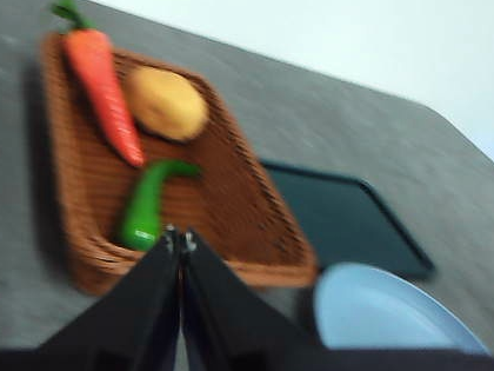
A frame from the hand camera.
<question>Which way must you shift to be aligned with the carrot located at (104,94): left or right?
Options: left | right</question>
<answer>left</answer>
<question>How far apart sideways are the gripper tips and the pepper located at (146,204), and in what direction?
Options: left by 0.025 meters | right by 0.025 meters</question>
<answer>left by 0.025 meters</answer>
<question>Forward distance along the approach axis, fingertips to the carrot located at (104,94)?
Options: 0.343 meters | 0.212 meters | 0.896 meters | 0.554 meters</question>
<answer>0.343 meters</answer>
